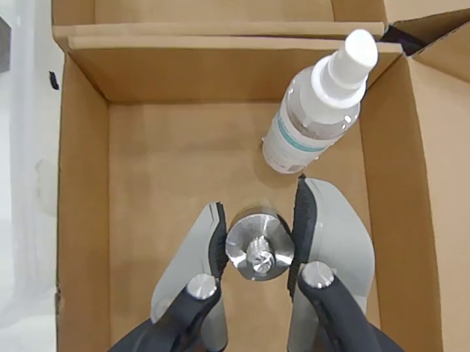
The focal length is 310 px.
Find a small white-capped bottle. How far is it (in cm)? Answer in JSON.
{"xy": [321, 103], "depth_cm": 14.2}
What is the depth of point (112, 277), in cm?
22.5
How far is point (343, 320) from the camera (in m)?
0.077
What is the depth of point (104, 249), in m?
0.218
